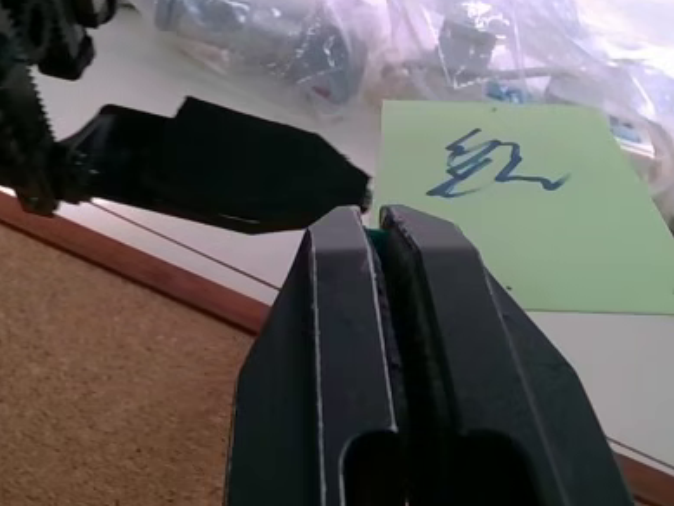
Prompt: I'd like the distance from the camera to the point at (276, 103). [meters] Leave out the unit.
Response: 0.472

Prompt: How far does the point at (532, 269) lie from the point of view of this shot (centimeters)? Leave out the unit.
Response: 11.8

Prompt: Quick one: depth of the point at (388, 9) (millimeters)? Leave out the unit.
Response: 484

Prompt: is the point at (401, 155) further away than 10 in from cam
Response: no

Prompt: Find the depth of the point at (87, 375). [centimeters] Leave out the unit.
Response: 24.2

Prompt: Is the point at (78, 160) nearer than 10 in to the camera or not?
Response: yes

